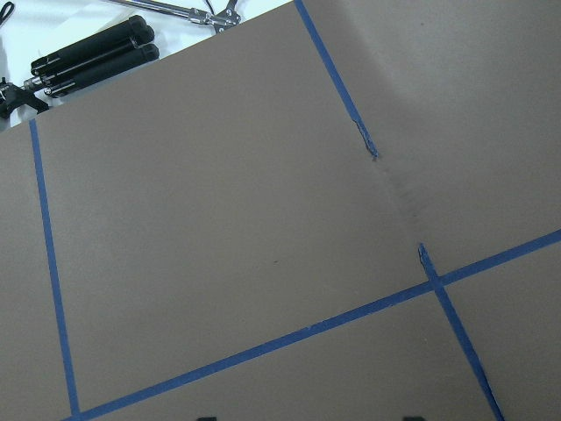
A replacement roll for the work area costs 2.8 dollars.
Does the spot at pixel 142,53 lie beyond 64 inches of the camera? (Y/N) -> N
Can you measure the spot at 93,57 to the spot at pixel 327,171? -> 18.0 inches
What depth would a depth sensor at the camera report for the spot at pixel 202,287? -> 17.8 inches
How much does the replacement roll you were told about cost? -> 2.8 dollars
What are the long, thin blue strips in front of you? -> They look like strips of blue tape.
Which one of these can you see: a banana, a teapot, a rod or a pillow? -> Rod
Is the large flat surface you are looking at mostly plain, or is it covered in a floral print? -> It is mostly plain, with no floral print.
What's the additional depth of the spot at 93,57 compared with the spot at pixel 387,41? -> 6.5 inches
